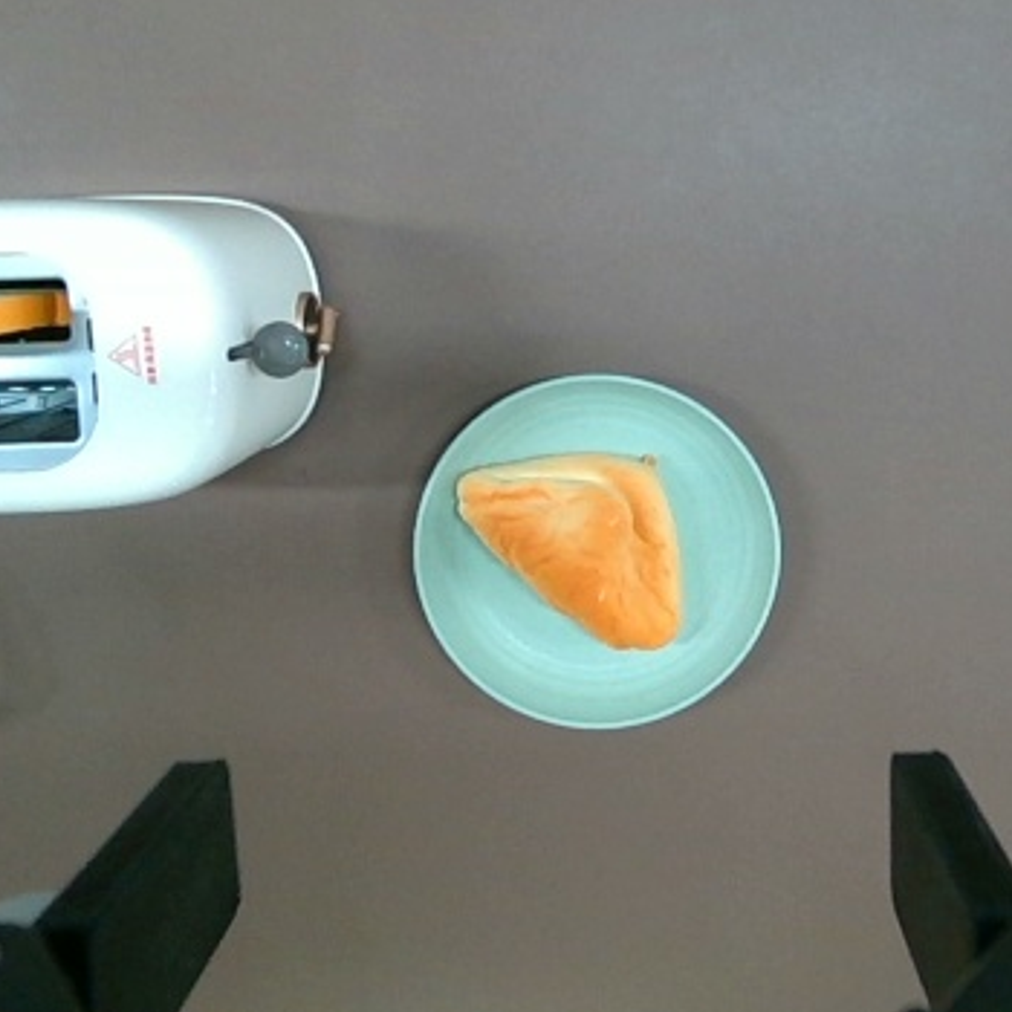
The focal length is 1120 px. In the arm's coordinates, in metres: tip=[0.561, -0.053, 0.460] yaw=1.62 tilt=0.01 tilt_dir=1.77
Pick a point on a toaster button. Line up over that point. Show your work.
Toaster button: pixel (281, 348)
Going straight down, the gripper lands at: (623, 353)
Offset right in the image ~ -0.146 m
Offset up in the image ~ 0.022 m
Image right, in the arm's axes = (cos(yaw), sin(yaw)) = (cos(1.62), sin(1.62)) = (-0.049, 0.999)
Image up, in the arm's axes = (-sin(yaw), cos(yaw)) = (-0.999, -0.049)
Move = offset right * image right + offset up * image up = -0.146 * (-0.049, 0.999) + 0.022 * (-0.999, -0.049) = (-0.015, -0.147) m
Target = tip + move = (0.561, -0.053) + (-0.015, -0.147) = (0.546, -0.200) m
Distance to move = sqrt((-0.015)**2 + (-0.147)**2) = 0.148 m
Already lined up (within 0.02 m)? 0.148 >= 0.02, so no
